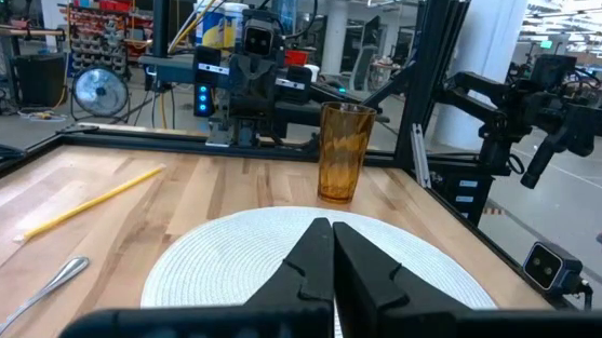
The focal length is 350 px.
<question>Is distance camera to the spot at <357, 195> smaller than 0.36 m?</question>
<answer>no</answer>
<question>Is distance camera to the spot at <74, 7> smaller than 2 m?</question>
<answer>no</answer>
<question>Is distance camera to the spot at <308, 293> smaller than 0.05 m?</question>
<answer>no</answer>
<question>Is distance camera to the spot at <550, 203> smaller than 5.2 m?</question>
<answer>yes</answer>
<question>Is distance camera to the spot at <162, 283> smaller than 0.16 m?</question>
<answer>no</answer>
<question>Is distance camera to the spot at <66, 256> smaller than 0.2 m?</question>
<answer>no</answer>
